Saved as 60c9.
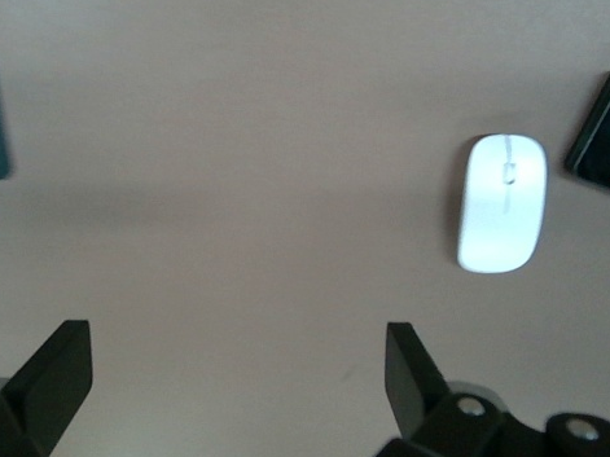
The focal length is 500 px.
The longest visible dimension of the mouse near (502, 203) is 11.0 cm.
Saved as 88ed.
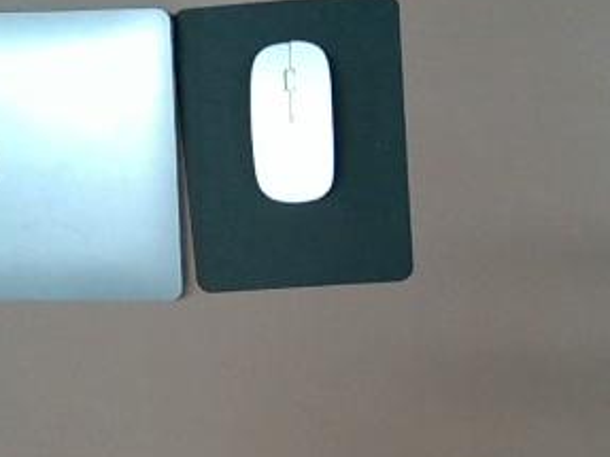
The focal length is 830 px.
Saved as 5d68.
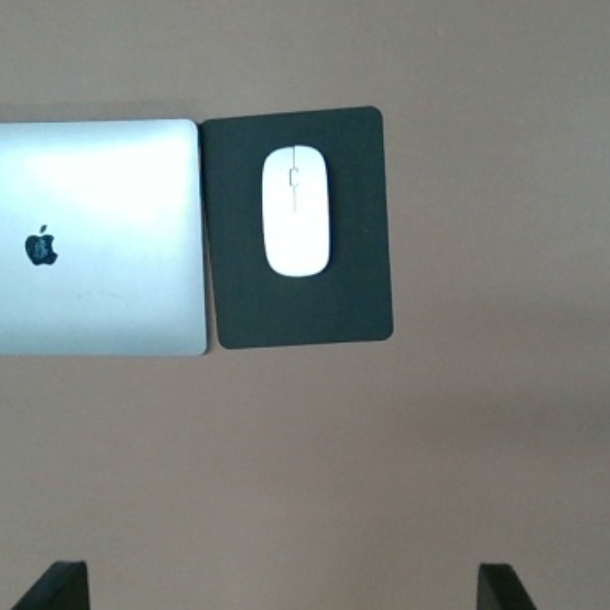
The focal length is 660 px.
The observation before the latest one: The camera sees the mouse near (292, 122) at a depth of 59.4 cm.
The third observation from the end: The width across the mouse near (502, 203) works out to 6.0 cm.
